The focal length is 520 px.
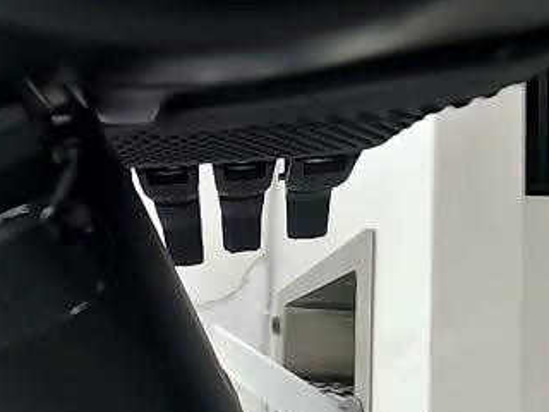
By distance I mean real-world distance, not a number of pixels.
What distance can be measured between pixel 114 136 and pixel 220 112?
0.059 feet

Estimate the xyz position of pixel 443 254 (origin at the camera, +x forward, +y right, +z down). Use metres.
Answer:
(0.213, 0.063, 0.020)

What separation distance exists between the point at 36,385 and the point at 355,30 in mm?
47

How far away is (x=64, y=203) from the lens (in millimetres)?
51

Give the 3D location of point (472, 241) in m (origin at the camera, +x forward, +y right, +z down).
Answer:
(0.222, 0.076, 0.015)

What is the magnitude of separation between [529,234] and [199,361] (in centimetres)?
23.7

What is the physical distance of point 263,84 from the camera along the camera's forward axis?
0.180 ft

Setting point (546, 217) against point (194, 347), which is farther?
point (546, 217)

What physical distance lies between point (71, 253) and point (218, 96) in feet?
0.073

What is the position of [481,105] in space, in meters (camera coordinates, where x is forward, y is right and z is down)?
(0.236, 0.080, -0.038)

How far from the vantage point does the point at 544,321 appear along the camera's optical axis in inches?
10.08

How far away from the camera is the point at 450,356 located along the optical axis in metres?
0.203

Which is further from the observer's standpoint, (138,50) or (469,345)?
(469,345)

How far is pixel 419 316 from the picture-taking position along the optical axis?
20.5 cm

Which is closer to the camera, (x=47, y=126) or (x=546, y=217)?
(x=47, y=126)

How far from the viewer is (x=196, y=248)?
0.541 feet

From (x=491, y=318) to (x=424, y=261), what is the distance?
1.47 inches

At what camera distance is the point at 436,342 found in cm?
20.3

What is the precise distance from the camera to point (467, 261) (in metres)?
0.218

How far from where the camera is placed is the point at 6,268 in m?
0.047
